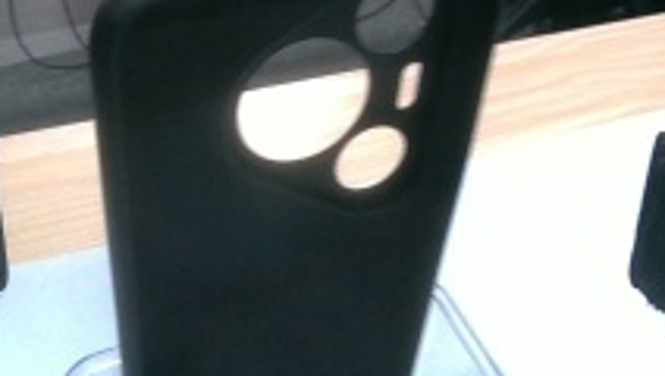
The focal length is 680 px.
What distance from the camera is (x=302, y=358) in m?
0.178

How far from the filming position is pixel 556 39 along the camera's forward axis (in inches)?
18.62

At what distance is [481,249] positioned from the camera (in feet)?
0.985

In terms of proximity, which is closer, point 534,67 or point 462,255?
point 462,255

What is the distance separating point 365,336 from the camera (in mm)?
182

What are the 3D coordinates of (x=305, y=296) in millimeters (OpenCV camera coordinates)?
(-7, 25, 164)

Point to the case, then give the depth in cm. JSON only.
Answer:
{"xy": [290, 249], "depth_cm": 15.2}

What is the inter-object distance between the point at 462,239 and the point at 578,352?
61mm

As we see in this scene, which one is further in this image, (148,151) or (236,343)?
(236,343)

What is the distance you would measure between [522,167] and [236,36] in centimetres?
25.0

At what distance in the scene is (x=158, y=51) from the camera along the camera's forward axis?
0.352 feet

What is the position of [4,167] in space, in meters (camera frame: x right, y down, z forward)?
(-0.161, -0.009, 0.317)

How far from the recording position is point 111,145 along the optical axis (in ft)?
0.382

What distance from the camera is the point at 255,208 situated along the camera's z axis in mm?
141

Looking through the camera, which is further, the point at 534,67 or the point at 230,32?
the point at 534,67

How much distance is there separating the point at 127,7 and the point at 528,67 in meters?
0.380

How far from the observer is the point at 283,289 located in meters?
0.159

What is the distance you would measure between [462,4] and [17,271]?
0.667ft
